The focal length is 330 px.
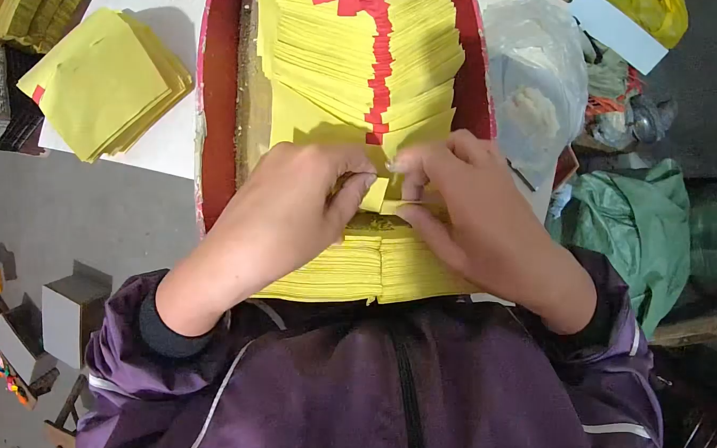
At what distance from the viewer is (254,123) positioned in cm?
37.0

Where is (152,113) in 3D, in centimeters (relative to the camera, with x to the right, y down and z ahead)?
(-24.7, -14.2, 32.7)

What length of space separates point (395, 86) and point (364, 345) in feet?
0.70

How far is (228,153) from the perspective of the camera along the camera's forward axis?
13.46 inches

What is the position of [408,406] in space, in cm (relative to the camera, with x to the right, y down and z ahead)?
(3.3, 11.1, 17.8)

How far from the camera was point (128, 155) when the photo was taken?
0.35 metres

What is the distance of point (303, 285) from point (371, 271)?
0.186 ft

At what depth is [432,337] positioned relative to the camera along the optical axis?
24.4 cm

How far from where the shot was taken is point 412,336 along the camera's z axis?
24.7 centimetres

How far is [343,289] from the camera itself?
0.873 feet

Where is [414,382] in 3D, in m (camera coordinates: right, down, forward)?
(0.039, 0.104, 0.197)

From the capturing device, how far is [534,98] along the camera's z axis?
384 mm

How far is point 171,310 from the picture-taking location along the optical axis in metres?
0.18

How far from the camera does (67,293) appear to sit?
2.320 ft

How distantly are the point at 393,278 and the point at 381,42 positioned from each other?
0.20 metres
